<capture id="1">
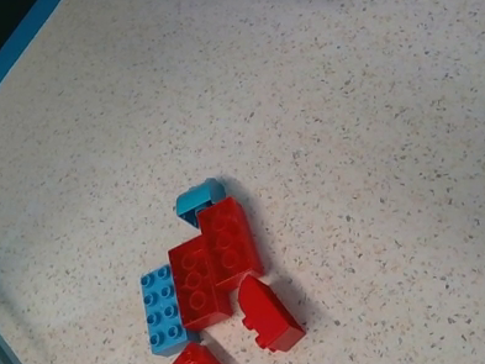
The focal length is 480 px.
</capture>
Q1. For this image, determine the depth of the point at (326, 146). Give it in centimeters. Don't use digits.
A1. thirty-eight centimetres

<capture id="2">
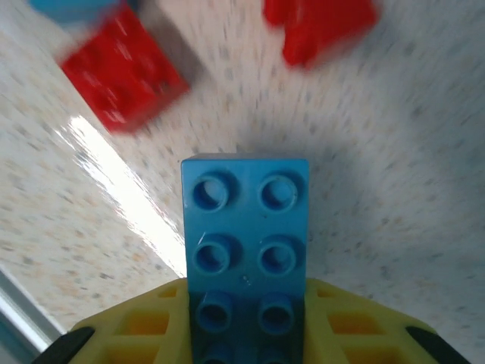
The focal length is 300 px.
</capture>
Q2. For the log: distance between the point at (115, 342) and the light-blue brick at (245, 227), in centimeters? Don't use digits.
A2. four centimetres

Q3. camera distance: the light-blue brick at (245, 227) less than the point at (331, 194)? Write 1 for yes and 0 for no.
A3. 1

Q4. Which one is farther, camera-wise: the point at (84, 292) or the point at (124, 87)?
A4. the point at (84, 292)

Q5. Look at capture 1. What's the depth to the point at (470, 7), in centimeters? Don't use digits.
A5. thirty-seven centimetres

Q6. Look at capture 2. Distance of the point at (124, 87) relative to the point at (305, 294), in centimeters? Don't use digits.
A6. nine centimetres

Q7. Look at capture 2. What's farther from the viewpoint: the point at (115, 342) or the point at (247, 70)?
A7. the point at (247, 70)

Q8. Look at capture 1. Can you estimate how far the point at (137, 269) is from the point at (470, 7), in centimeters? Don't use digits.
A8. thirty-four centimetres

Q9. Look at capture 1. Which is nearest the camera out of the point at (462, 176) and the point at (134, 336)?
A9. the point at (462, 176)

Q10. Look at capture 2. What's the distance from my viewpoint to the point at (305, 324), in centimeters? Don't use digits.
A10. six centimetres

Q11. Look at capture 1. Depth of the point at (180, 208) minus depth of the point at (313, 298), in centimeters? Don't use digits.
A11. five centimetres

